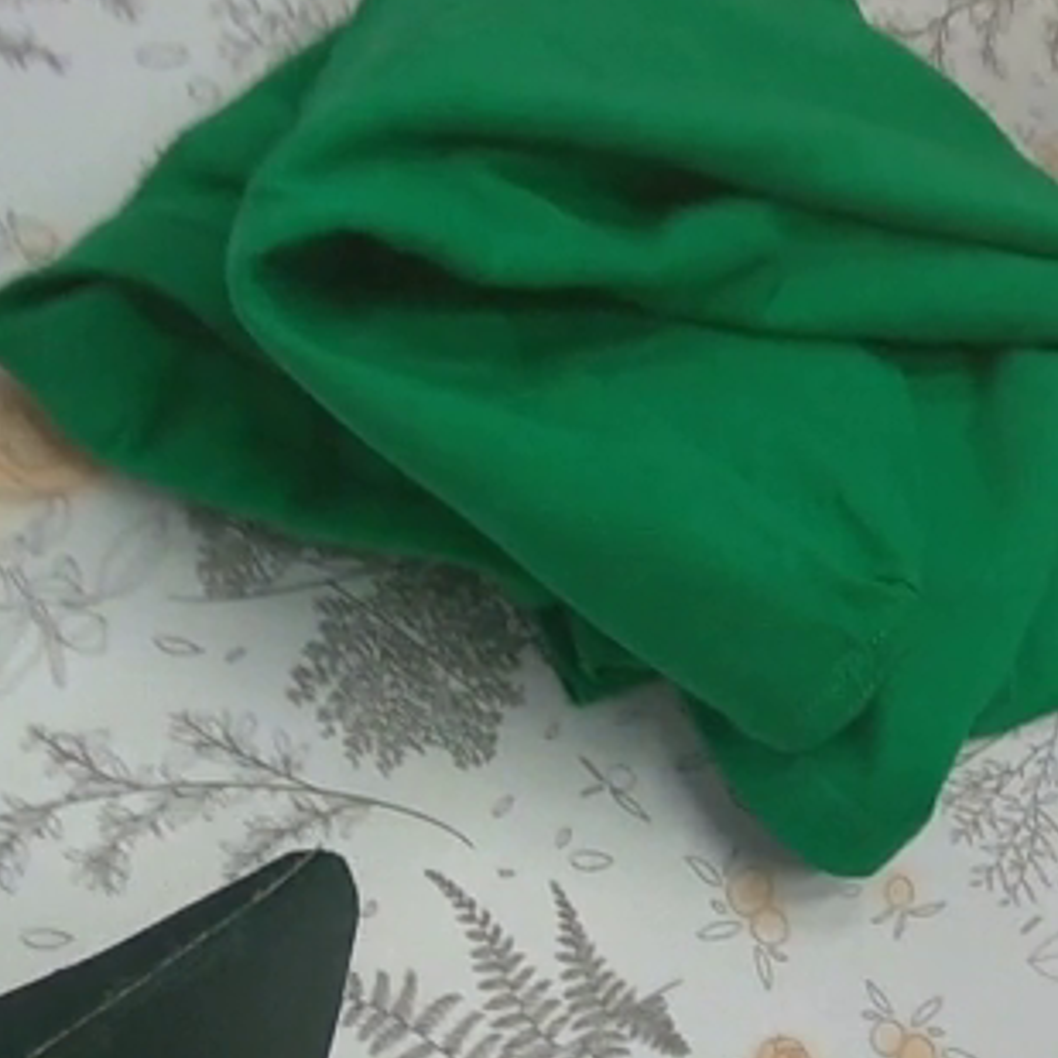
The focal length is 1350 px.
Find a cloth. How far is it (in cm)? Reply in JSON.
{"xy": [600, 282], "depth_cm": 24.3}
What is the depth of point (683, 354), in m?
0.27
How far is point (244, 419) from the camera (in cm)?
27.3
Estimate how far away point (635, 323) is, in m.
0.27
